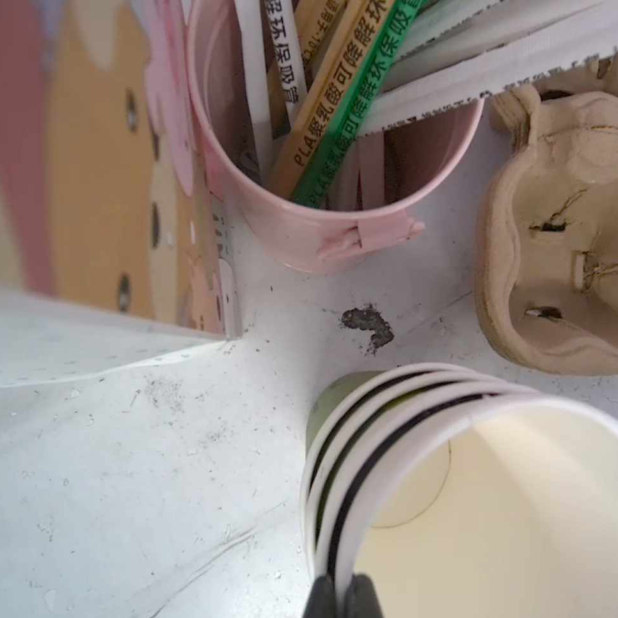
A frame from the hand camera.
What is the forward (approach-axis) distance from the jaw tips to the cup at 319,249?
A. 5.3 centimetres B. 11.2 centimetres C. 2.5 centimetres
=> B. 11.2 centimetres
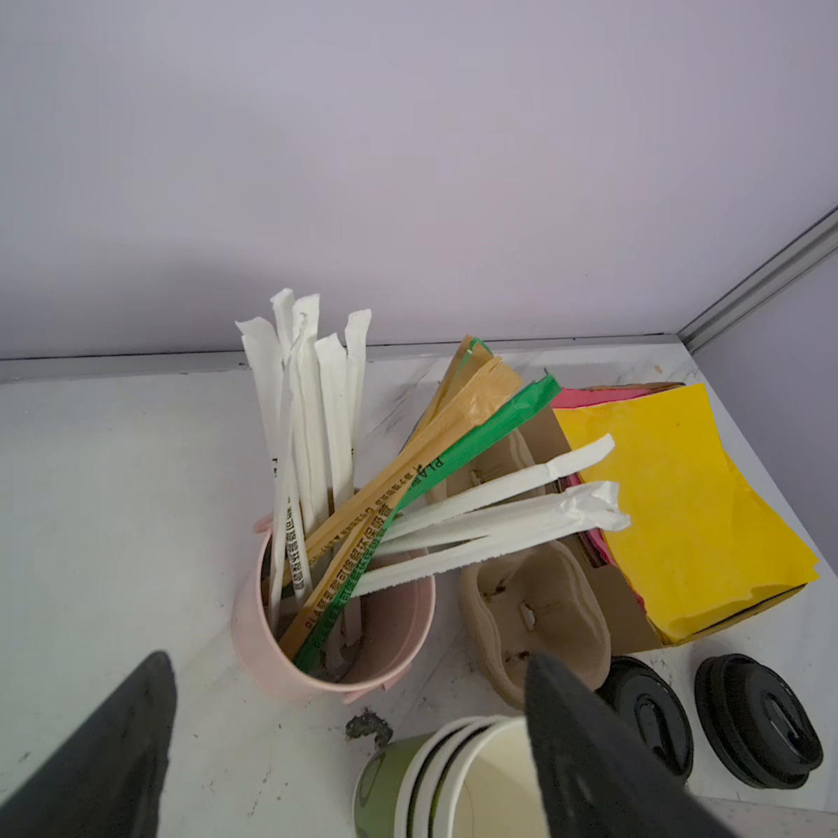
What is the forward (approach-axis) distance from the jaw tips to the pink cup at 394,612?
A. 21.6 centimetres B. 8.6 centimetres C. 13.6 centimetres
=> C. 13.6 centimetres
